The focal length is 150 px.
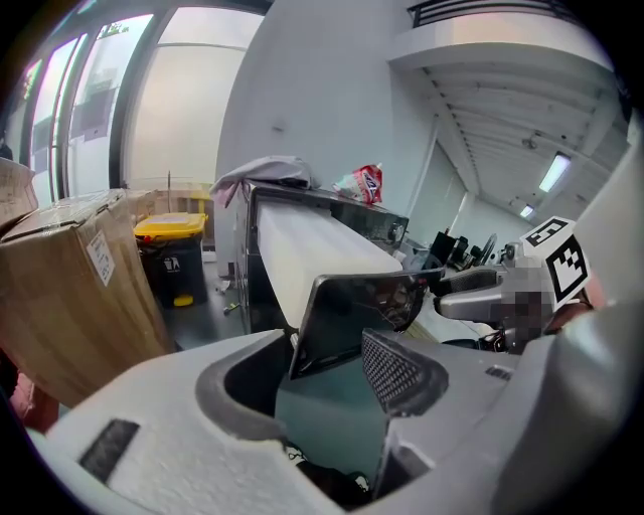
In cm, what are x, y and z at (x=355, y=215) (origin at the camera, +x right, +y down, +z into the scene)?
(8.8, -10.4, 37.6)

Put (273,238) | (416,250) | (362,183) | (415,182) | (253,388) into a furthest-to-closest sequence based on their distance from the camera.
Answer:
1. (415,182)
2. (416,250)
3. (362,183)
4. (273,238)
5. (253,388)

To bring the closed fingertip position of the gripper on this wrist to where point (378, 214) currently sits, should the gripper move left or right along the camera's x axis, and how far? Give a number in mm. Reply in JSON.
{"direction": "right", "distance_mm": 162}

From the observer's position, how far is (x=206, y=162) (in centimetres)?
94.3

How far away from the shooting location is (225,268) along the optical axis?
112.9cm

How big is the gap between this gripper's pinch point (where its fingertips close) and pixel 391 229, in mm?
484

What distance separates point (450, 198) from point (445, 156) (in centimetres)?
126.5

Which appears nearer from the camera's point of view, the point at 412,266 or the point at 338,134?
the point at 338,134

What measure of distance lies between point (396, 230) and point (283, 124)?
1.048m

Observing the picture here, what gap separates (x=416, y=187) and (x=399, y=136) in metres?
0.817

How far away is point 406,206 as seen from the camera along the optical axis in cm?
199.5

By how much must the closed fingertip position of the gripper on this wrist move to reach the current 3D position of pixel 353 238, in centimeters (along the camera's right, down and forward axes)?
(4.7, -8.3, 14.0)

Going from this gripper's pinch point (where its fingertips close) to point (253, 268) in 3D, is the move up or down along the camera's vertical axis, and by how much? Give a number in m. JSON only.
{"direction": "up", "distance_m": 0.028}

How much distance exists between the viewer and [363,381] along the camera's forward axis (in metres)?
0.728

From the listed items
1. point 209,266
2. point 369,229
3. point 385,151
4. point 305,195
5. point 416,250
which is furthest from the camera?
point 416,250

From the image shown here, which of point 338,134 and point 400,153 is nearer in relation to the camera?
point 338,134

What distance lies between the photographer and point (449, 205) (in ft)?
10.215

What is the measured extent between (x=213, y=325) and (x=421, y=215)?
330.6 cm

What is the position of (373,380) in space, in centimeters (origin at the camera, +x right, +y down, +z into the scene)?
(3.5, 8.4, 8.2)

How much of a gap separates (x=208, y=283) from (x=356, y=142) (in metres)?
1.746

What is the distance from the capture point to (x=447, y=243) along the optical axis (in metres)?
2.348

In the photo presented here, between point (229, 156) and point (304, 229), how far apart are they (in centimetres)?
100.5

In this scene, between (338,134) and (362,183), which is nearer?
(362,183)

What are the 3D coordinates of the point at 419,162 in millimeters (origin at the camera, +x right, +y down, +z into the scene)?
(1373, -1321, 1707)

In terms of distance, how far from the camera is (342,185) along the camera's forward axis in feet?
1.960

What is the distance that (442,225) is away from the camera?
3355mm

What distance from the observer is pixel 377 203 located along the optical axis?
0.725 metres
